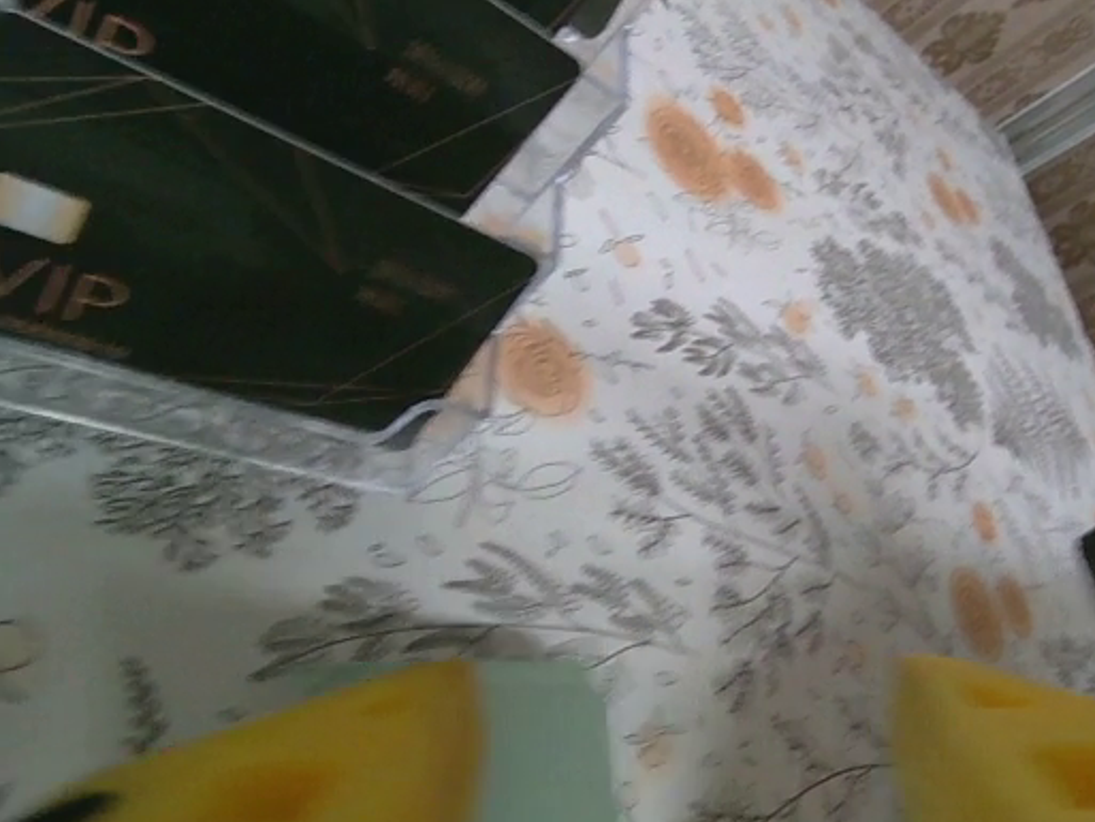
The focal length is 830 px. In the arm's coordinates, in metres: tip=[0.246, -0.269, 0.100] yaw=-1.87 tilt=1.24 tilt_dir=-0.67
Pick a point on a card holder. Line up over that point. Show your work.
Card holder: at (543, 773)
Spot straight below the gripper: (333, 797)
Offset right in the picture: about 0.025 m
Offset up in the picture: about 0.004 m
Picture right, in the arm's axes = (cos(yaw), sin(yaw)) = (cos(-1.87), sin(-1.87)) = (-0.295, -0.956)
Picture up, in the arm's axes = (-sin(yaw), cos(yaw)) = (0.956, -0.295)
Move = offset right * picture right + offset up * picture up = 0.025 * (-0.295, -0.956) + 0.004 * (0.956, -0.295) = (-0.004, -0.025) m
New position = tip + move = (0.246, -0.269) + (-0.004, -0.025) = (0.242, -0.294) m
Length of the move = sqrt((-0.004)^2 + (-0.025)^2) = 0.025 m
Lined up to begin with (within 0.02 m)? 0.025 >= 0.02, so no
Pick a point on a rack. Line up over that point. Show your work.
Rack: at (176, 436)
Spot straight below the gripper: (333, 797)
Offset right in the picture: about -0.044 m
Offset up in the picture: about 0.054 m
Picture right, in the arm's axes = (cos(yaw), sin(yaw)) = (cos(-1.87), sin(-1.87)) = (-0.295, -0.956)
Picture up, in the arm's axes = (-sin(yaw), cos(yaw)) = (0.956, -0.295)
Move = offset right * picture right + offset up * picture up = -0.044 * (-0.295, -0.956) + 0.054 * (0.956, -0.295) = (0.065, 0.026) m
New position = tip + move = (0.246, -0.269) + (0.065, 0.026) = (0.311, -0.243) m
Length of the move = sqrt(0.065^2 + 0.026^2) = 0.070 m
Lined up to begin with (within 0.02 m)? 0.070 >= 0.02, so no
